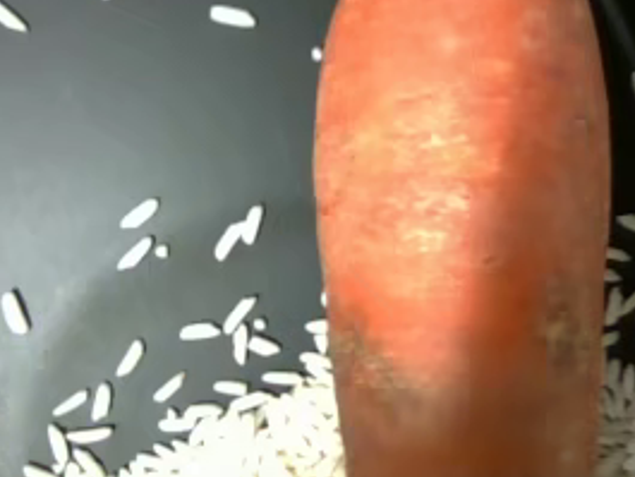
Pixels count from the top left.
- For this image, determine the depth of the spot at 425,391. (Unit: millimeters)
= 72
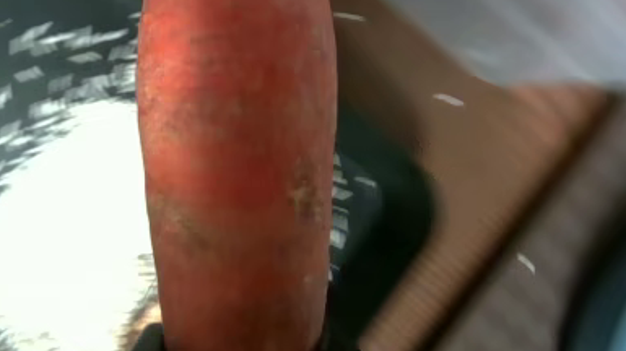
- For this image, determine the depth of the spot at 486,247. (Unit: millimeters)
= 277
